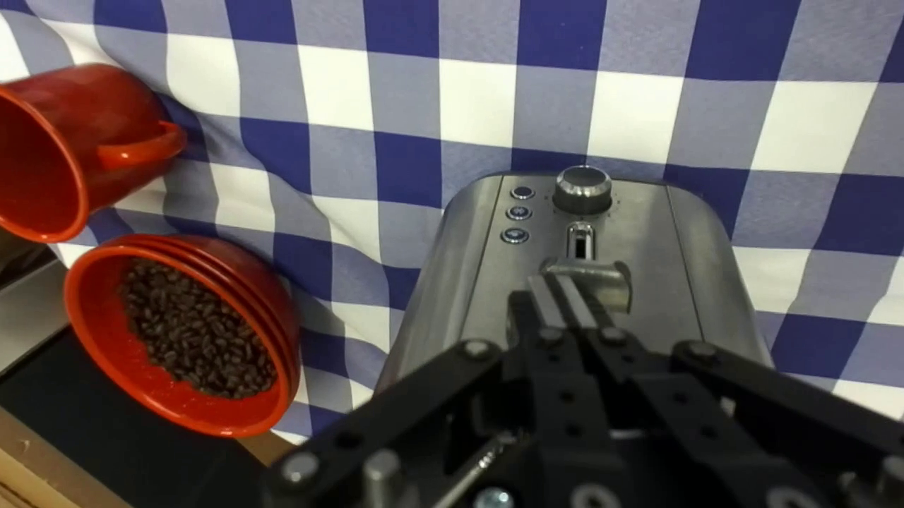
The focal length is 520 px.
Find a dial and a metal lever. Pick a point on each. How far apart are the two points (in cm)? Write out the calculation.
Dial: pixel (584, 188), depth ≈ 22.8 cm
Metal lever: pixel (611, 282), depth ≈ 17.9 cm
Difference across the image ≈ 3.9 cm
Depth difference = 22.8 − 17.9 = 4.9 cm
Distance = √(difference across the image² + depth difference²) = √(3.9² + 4.9²) = 6.3 cm
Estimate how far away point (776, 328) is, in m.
0.297
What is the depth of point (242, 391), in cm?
38.1
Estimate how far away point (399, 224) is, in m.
0.321
